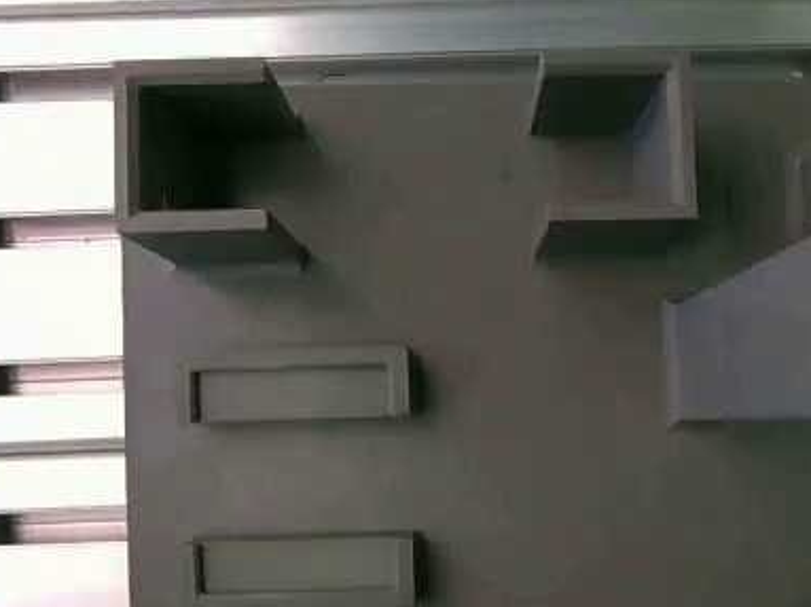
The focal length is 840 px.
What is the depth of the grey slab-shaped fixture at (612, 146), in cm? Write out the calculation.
True size ≈ 4.6 cm
Opposite edges: (608, 57), (617, 254)
Size in pixels = √((617 − 608)² + (254 − 57)²) = 197 px
Distance = focal length × true size / size in pixels = 840 × 4.6 / 197 = 19.6 cm
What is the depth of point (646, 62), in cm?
18.3
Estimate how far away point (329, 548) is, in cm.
21.0
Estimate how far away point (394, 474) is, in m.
0.219
